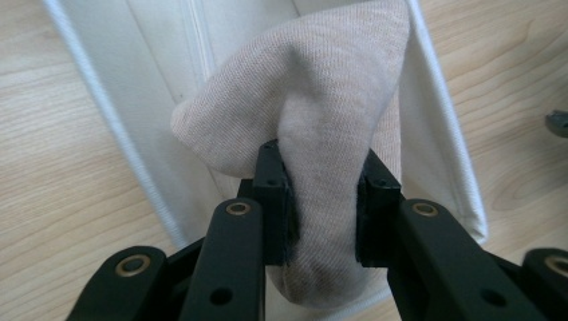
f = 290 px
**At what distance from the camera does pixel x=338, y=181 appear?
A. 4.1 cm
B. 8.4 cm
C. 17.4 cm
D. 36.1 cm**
B. 8.4 cm

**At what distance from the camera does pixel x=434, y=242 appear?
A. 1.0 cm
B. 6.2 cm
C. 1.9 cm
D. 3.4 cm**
B. 6.2 cm

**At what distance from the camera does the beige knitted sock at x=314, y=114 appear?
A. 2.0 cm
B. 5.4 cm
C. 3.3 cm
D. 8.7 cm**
D. 8.7 cm

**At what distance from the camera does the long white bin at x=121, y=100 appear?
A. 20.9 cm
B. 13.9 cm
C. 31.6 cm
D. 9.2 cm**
D. 9.2 cm

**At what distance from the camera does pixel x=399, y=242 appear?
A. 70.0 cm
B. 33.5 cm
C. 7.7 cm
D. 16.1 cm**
C. 7.7 cm

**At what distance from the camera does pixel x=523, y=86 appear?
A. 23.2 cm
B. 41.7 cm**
A. 23.2 cm

